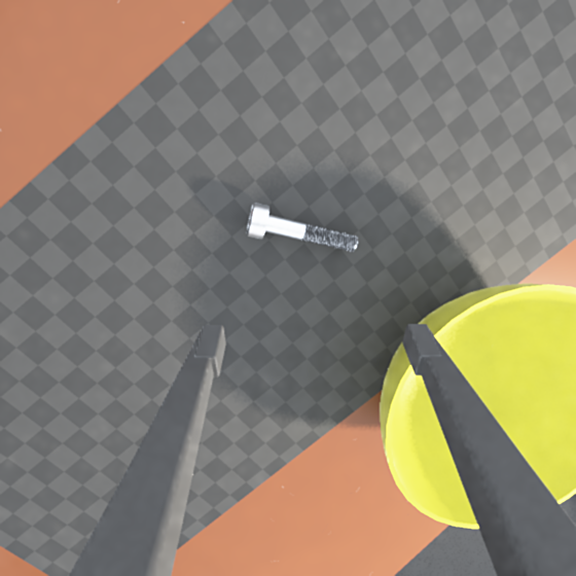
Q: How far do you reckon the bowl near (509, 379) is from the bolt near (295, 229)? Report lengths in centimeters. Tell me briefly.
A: distance from the bowl near (509, 379) to the bolt near (295, 229) is roughly 23.0 centimeters
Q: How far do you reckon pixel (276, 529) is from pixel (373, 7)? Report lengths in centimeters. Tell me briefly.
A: distance from pixel (276, 529) to pixel (373, 7) is roughly 41.6 centimeters
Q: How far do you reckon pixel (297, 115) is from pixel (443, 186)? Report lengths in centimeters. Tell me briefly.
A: distance from pixel (297, 115) to pixel (443, 186) is roughly 11.8 centimeters
